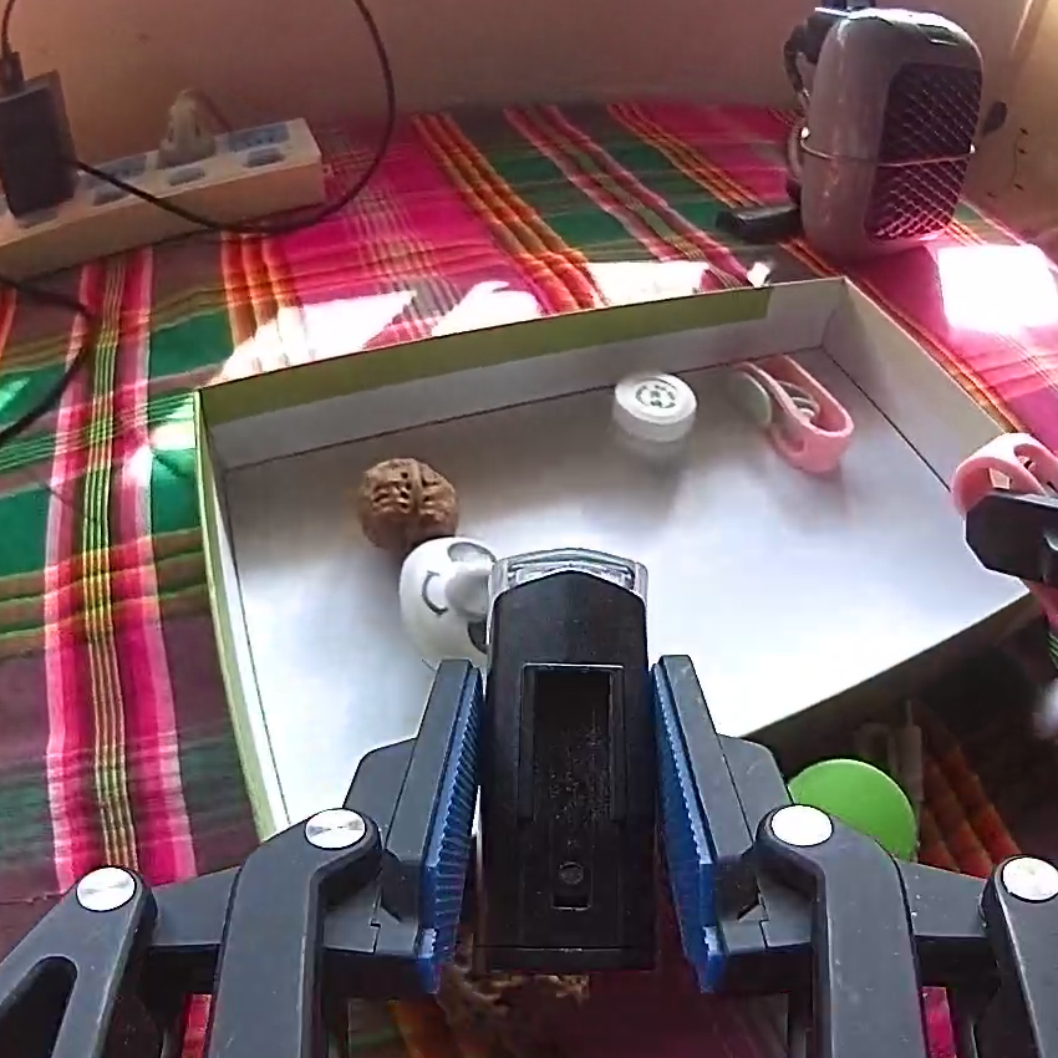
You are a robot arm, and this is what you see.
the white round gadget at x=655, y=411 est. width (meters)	0.03
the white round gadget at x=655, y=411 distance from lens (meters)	0.24
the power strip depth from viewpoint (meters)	0.34
